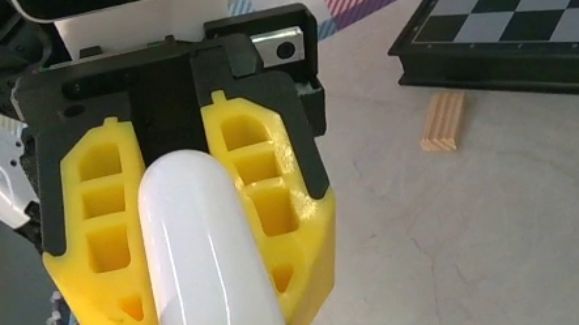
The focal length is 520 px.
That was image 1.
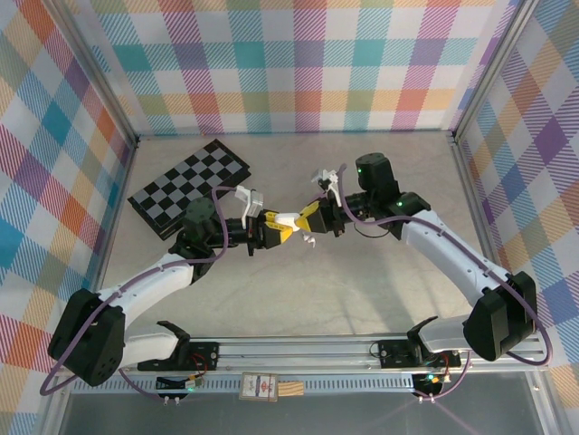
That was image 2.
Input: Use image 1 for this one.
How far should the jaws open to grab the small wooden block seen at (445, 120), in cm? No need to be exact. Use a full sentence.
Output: The small wooden block seen at (445, 120) has a width of 3 cm.
